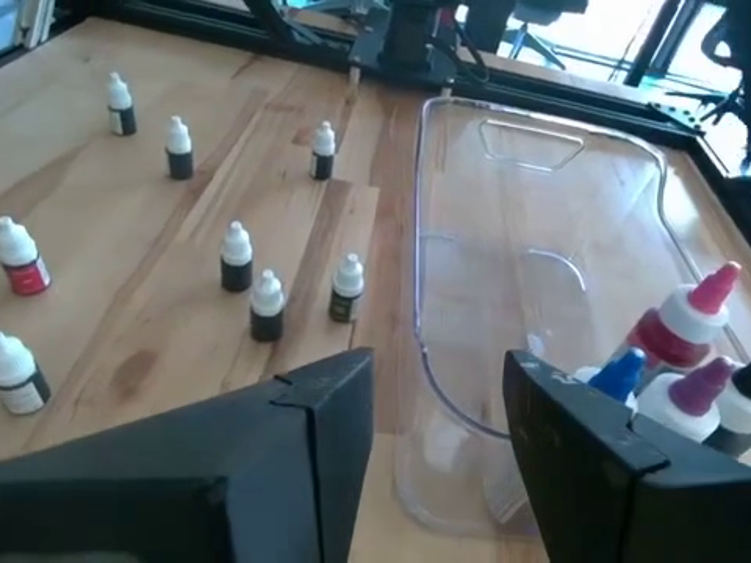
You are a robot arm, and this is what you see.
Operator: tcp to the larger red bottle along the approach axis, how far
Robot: 0.129 metres
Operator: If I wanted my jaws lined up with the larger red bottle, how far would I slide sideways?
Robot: right by 0.125 metres
